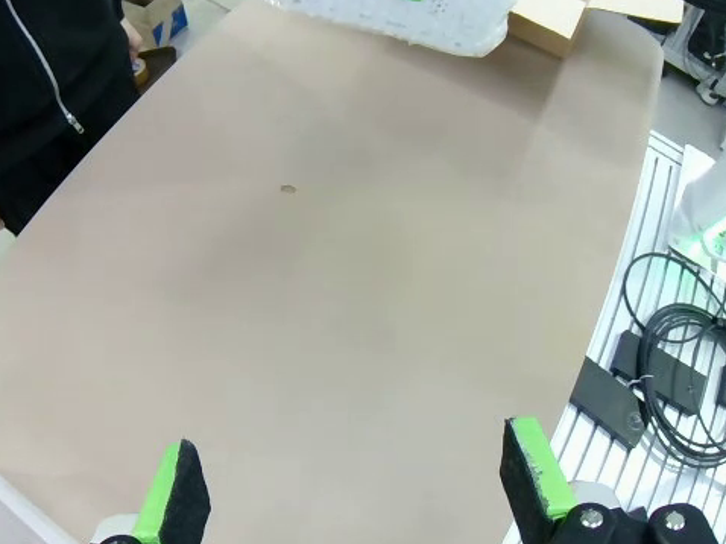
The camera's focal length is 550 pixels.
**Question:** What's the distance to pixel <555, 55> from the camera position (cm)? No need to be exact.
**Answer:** 71 cm.

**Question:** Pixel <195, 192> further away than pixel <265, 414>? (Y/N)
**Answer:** Y.

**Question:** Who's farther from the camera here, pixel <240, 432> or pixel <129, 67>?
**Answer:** Pixel <129, 67>.

